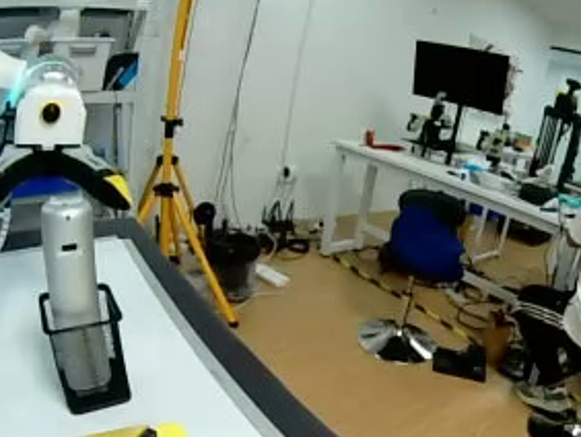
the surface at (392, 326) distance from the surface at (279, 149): 158 centimetres
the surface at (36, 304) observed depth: 54 centimetres
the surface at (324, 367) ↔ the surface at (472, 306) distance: 112 centimetres
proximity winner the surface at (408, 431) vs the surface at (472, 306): the surface at (408, 431)
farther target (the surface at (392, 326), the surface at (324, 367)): the surface at (392, 326)
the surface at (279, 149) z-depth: 309 centimetres
